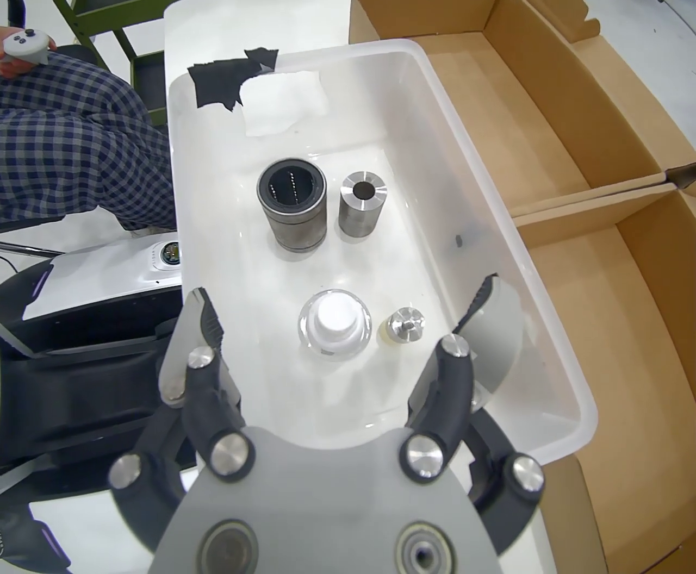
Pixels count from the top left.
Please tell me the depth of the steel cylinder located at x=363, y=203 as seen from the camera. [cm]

~21.0cm

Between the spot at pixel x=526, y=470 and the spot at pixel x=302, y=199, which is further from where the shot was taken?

The spot at pixel x=302, y=199

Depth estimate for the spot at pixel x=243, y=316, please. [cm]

~23.1cm

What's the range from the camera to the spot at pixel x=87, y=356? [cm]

~48.6cm

